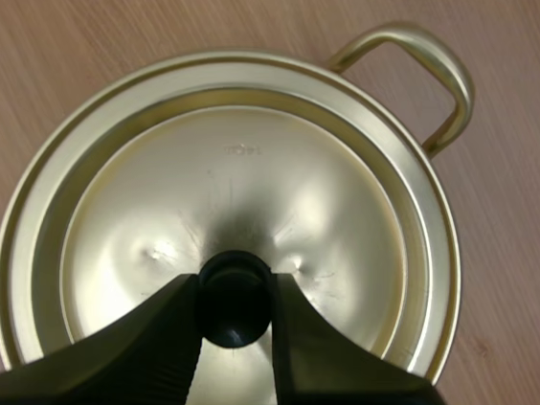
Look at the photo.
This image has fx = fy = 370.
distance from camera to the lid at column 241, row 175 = 14 cm
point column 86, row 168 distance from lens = 14 cm
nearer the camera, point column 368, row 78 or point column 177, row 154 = point column 177, row 154
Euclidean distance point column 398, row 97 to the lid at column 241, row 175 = 13 cm
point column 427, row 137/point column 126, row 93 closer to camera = point column 126, row 93
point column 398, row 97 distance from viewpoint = 22 cm
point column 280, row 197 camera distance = 14 cm
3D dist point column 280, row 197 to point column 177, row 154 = 4 cm
